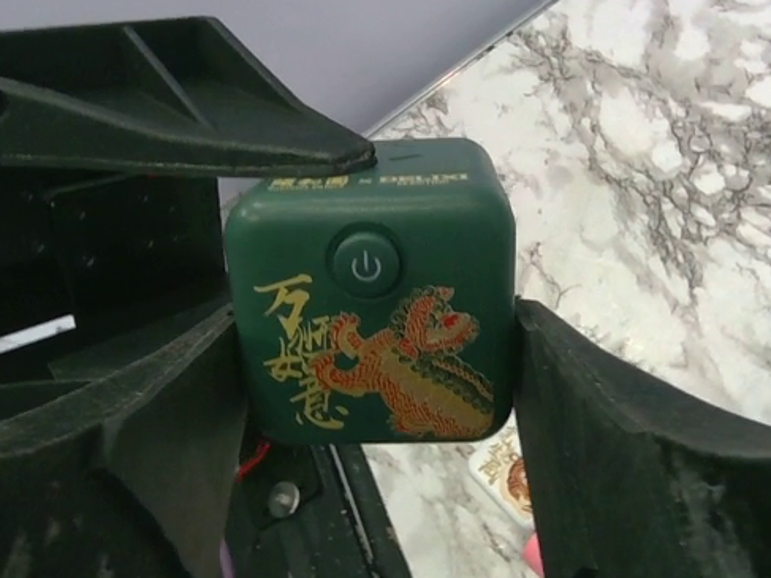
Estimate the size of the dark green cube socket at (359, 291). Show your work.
Actual size ≈ 5.6 cm
Endpoints: (233, 295), (513, 288)
Size in pixels = sqrt((513 - 233)^2 + (295 - 288)^2) = 280 px
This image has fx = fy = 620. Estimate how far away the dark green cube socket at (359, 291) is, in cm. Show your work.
Distance = focal length * actual size / size in pixels = 620 * 5.6 / 280 = 12.4 cm
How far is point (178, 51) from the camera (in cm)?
17.0
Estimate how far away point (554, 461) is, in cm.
10.3
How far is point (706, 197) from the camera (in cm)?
49.4
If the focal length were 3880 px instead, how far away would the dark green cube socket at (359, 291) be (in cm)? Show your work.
Distance = focal length * actual size / size in pixels = 3880 * 5.6 / 280 = 77.6 cm
